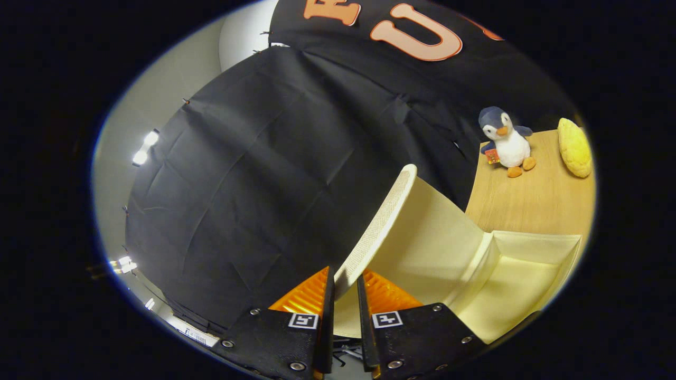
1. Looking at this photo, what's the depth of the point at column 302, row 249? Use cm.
66.4 cm
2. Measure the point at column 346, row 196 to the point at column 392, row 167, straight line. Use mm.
274 mm
